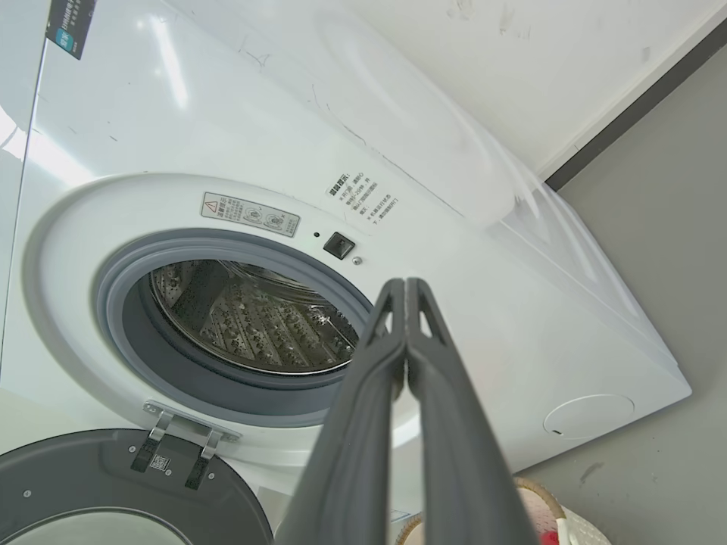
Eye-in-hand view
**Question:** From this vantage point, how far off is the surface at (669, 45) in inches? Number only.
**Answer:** 26.3

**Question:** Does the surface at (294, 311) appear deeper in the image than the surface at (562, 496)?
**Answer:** yep

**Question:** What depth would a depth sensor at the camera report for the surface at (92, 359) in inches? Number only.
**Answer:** 20.2

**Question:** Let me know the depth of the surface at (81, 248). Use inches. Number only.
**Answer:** 15.2

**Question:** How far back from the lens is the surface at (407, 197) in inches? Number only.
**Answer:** 11.4

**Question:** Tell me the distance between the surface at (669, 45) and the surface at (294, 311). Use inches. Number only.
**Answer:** 38.1

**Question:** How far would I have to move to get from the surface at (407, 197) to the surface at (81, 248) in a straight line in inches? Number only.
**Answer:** 12.8

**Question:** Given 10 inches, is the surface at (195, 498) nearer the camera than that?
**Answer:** nope

